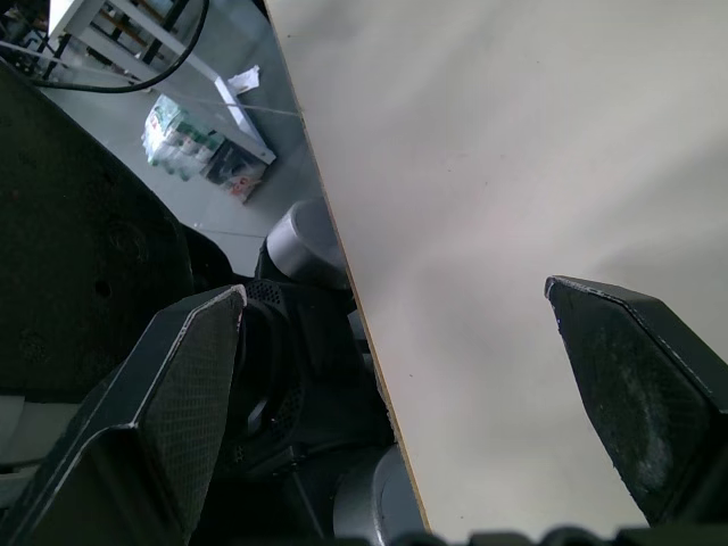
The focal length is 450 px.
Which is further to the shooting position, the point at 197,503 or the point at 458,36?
the point at 458,36

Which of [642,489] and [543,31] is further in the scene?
[543,31]

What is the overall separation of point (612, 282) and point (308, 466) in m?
0.222

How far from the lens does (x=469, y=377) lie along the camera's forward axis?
5.89 inches

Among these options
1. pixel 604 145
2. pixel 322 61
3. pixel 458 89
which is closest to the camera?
pixel 604 145

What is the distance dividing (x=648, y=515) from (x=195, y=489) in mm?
72

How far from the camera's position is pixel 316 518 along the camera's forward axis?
27.6cm

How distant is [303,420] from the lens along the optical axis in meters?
0.278

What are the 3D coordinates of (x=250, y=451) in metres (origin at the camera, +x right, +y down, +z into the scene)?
(-0.071, 0.115, 0.280)

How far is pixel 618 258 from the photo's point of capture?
0.132m

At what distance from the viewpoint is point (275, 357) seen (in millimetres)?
288

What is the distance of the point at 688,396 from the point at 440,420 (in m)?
0.099

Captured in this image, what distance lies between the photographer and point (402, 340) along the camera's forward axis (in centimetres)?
17.2

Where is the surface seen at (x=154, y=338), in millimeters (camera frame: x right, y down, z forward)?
(-33, 11, 71)

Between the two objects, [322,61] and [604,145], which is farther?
[322,61]

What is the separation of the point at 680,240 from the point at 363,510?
222 mm

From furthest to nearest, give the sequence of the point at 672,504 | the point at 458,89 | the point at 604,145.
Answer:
the point at 458,89, the point at 604,145, the point at 672,504

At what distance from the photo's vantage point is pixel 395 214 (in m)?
0.195

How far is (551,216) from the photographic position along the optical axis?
15.0 cm

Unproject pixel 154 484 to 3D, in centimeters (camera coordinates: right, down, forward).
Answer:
(-2.9, 3.0, 6.1)

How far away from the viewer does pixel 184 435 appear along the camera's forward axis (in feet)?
0.227

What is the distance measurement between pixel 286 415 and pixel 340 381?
0.046m

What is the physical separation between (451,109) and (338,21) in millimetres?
133
